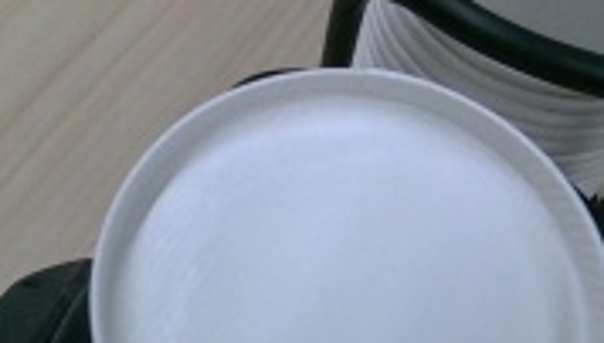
3.9 cm — is the point at (347, 147) closer than that to the camera?
A: Yes
B: No

B

Work out how far the point at (259, 151) is from the camera's viewpoint.
A: 16.2 cm
B: 31.7 cm
C: 8.2 cm

C

Which one's further back, the point at (558, 59) or the point at (425, 239)?
A: the point at (425, 239)
B: the point at (558, 59)

B

Camera-wise, the point at (11, 151) or the point at (524, 106), which is closer?
A: the point at (524, 106)
B: the point at (11, 151)

A

camera to the point at (544, 117) distance pls
A: 10.3 cm
B: 7.0 cm
C: 15.2 cm
D: 22.3 cm

C

